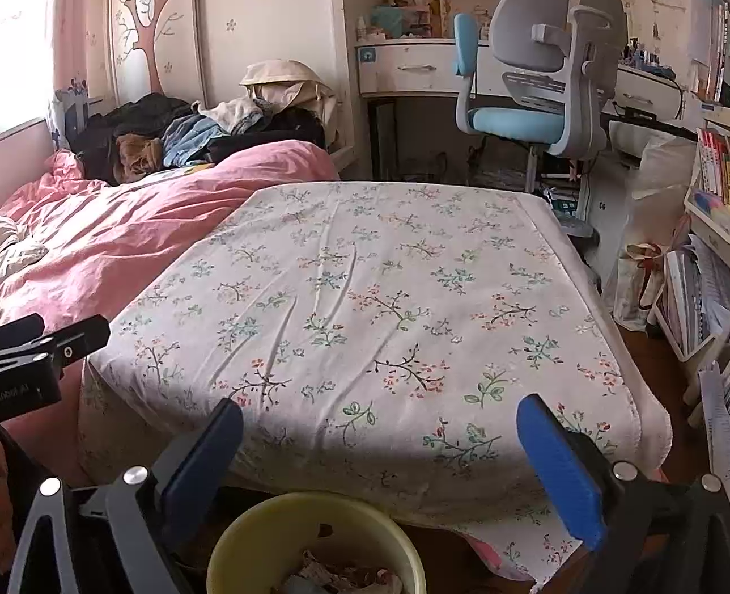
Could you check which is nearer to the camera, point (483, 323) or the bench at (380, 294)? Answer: point (483, 323)
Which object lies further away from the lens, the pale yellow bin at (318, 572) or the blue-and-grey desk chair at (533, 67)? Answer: blue-and-grey desk chair
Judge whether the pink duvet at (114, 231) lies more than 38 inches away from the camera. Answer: No.
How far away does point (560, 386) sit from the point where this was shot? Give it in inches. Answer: 8
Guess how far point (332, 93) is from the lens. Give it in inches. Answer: 39
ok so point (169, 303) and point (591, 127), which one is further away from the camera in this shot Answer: point (591, 127)
